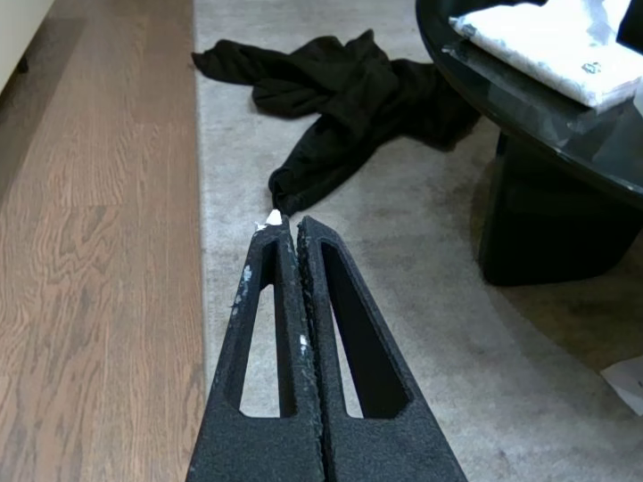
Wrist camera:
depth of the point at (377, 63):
1.40 m
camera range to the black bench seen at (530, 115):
0.63 m
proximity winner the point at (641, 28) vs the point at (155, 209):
the point at (641, 28)
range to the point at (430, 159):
1.25 m
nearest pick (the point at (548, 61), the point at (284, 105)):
the point at (548, 61)
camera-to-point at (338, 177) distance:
1.18 m
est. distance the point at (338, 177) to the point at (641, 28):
0.57 m
